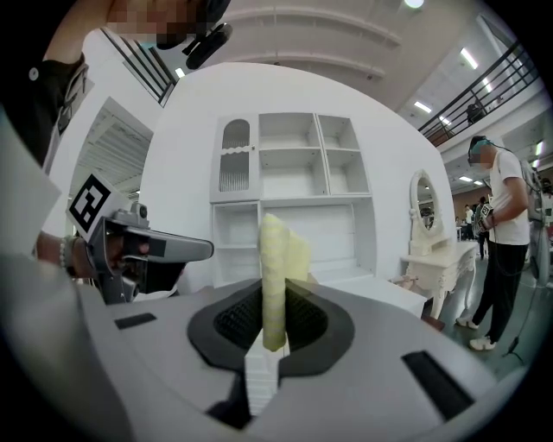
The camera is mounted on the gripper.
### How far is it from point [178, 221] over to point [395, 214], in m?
I'd say 1.954 m.

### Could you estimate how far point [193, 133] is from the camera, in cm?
The camera is 105.9 cm from point [193, 133].

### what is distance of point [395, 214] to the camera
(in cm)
Point [395, 214] sits about 96.4 cm away.

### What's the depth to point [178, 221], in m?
Roughly 0.977 m.

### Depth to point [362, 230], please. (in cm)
I'd say 84.3 cm.

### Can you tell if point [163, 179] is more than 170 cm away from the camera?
nope

